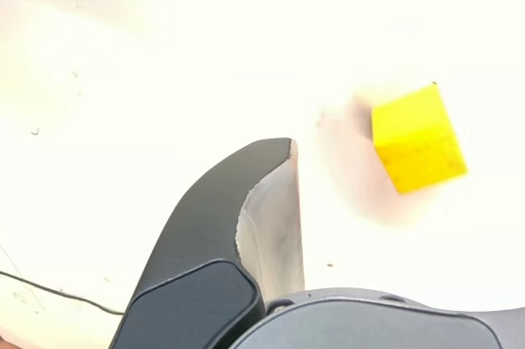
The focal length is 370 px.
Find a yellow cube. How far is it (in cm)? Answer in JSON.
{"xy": [420, 153], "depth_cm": 20.0}
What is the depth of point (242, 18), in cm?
20.6
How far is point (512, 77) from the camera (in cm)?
20.7
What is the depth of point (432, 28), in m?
0.197
